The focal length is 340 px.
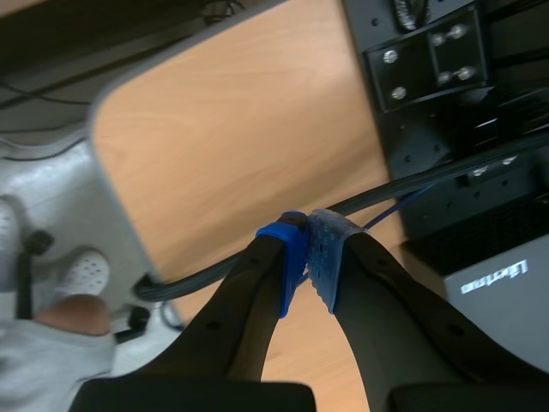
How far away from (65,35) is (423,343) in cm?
50.2

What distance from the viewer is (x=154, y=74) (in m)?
0.275

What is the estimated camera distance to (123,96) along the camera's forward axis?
27.6 centimetres

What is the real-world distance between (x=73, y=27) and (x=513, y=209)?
1.726 feet

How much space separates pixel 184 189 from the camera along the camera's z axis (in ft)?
0.987

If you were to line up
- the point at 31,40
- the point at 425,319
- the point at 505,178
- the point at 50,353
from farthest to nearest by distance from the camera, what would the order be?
the point at 50,353
the point at 31,40
the point at 505,178
the point at 425,319

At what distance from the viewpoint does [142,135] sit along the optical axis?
0.285 m

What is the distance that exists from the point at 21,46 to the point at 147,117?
262 millimetres

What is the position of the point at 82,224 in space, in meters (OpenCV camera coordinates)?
(-0.610, 0.037, 1.050)

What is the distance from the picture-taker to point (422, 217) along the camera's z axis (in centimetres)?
33.1

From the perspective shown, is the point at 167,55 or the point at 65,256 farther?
the point at 65,256

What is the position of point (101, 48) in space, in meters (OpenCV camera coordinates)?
(-0.223, -0.208, 0.423)

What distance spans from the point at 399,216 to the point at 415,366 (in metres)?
0.281

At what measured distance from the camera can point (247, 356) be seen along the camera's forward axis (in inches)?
2.81

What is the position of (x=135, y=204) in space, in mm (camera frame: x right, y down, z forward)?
(-127, -7, 299)

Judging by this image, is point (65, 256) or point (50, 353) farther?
point (65, 256)

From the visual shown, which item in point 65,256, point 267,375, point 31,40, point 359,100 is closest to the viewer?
point 359,100

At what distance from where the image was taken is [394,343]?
0.078 m

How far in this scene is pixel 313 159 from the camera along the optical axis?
1.011ft

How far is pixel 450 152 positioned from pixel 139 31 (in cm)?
39.1

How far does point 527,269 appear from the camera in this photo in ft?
0.910

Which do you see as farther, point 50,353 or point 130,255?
point 130,255

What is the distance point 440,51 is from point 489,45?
0.042 m
